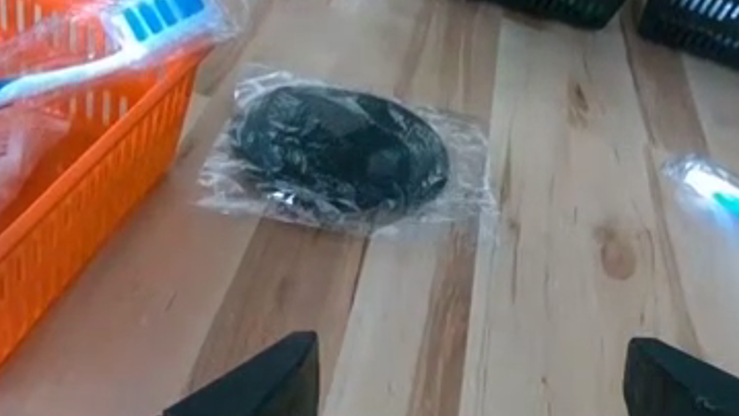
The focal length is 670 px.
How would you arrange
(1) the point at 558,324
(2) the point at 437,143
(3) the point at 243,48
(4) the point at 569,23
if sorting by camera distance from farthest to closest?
(4) the point at 569,23
(3) the point at 243,48
(2) the point at 437,143
(1) the point at 558,324

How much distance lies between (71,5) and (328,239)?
0.128 meters

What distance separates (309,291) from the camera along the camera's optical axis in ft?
0.811

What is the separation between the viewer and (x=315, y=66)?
14.06 inches

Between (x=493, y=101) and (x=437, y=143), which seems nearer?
(x=437, y=143)

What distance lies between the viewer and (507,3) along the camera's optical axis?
45.6cm

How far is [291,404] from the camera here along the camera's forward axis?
0.284 feet

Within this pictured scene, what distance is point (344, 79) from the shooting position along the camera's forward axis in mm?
354

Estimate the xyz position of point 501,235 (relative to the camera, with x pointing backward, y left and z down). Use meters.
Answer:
(-0.291, -0.058, 0.012)

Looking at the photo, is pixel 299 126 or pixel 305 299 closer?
pixel 305 299

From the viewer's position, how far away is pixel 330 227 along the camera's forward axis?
273mm

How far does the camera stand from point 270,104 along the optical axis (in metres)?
0.305

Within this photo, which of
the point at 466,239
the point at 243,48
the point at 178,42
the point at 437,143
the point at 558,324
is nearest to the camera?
the point at 178,42

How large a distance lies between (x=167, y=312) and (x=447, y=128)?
0.173 m

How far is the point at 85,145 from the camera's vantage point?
273 millimetres

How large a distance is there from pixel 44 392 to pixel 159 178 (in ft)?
0.323

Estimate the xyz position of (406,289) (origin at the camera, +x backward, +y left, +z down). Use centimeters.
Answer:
(-25.6, -1.5, 3.2)

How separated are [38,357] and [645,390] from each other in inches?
7.19

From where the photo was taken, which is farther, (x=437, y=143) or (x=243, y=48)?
(x=243, y=48)

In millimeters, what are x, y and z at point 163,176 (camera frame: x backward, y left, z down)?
(-276, 82, -12)

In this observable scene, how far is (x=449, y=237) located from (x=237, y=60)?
14.7cm

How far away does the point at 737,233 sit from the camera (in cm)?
32.8

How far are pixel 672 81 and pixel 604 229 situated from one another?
0.185 meters
